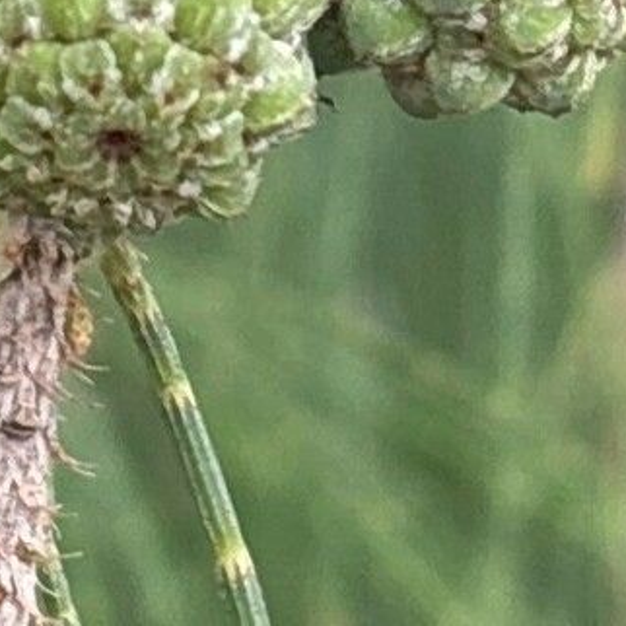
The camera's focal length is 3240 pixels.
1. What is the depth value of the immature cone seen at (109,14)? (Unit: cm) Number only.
9.5
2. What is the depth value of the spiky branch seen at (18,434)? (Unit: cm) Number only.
10.0
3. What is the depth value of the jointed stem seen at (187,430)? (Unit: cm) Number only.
10.1
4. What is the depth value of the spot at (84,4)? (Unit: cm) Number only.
9.5
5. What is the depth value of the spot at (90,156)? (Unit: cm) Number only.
9.6
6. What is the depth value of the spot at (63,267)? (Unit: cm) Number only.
10.1
